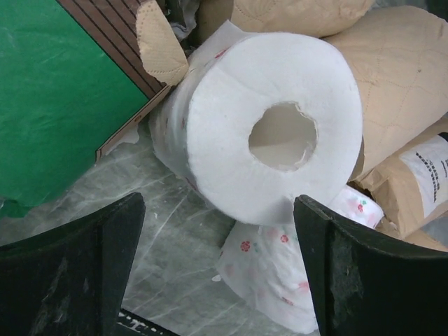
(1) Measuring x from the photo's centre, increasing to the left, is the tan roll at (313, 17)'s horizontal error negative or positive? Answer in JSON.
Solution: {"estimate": "negative"}
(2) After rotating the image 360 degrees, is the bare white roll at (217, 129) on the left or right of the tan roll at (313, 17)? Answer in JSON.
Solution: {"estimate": "left"}
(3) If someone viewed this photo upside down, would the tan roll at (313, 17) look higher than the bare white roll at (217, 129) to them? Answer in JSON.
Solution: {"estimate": "no"}
